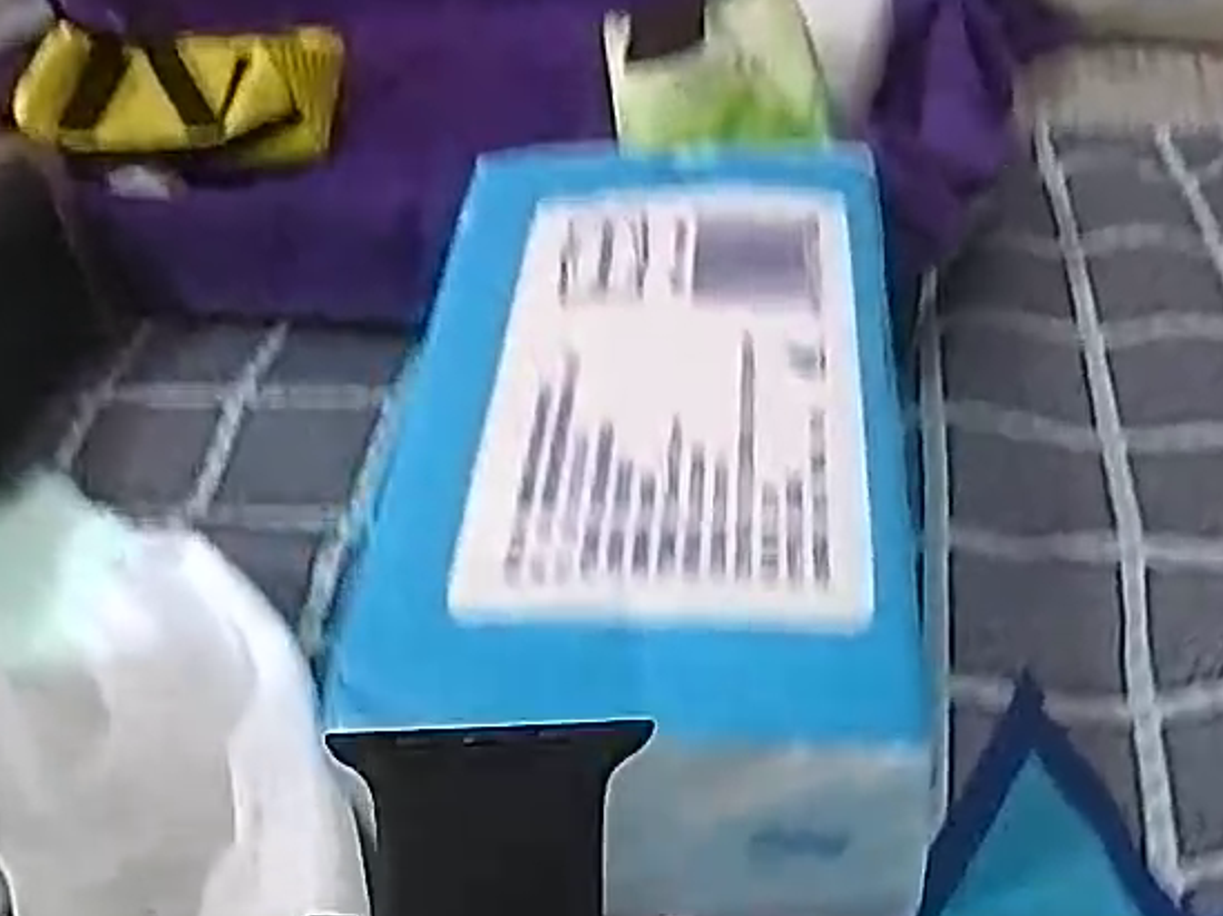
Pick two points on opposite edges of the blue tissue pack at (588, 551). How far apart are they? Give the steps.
True size ≈ 9.0 cm
Edges: (348, 559), (923, 541)
Size in pixels = √((923 - 348)² + (559 - 541)²) = 575 px
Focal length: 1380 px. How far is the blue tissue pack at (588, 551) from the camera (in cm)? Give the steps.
Distance from the camera = focal length · true size / size in pixels = 1380 · 9.0 / 575 = 21.6 cm
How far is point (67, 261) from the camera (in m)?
0.352
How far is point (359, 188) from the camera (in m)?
0.333
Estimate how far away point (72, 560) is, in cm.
28.9
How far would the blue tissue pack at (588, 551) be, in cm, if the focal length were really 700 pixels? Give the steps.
Distance from the camera = focal length · true size / size in pixels = 700 · 9.0 / 575 = 11.0 cm
